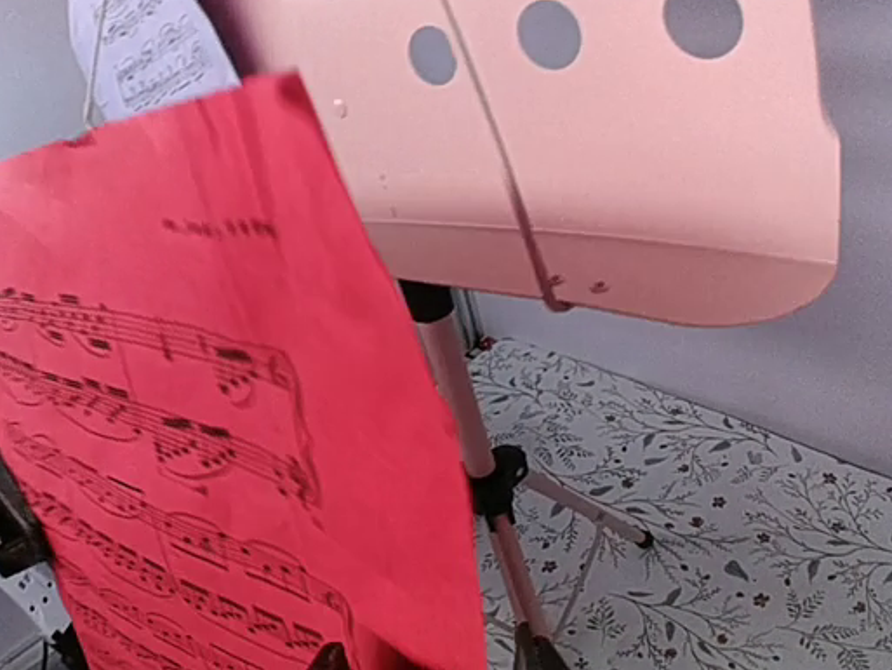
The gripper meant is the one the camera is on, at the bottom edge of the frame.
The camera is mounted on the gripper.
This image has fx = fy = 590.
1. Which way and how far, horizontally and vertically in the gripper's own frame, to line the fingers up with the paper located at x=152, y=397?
Left 2.4 inches, up 1.2 inches
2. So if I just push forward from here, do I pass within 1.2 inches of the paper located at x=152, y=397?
No
